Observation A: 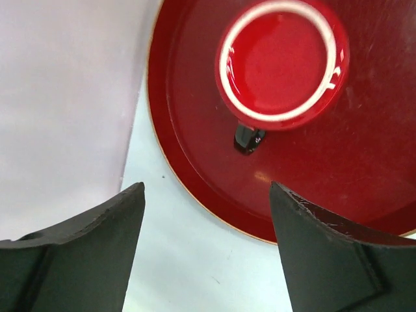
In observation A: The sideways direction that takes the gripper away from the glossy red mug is left.
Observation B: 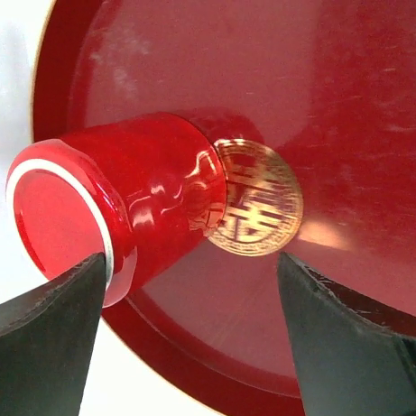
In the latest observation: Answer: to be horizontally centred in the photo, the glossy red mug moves right.
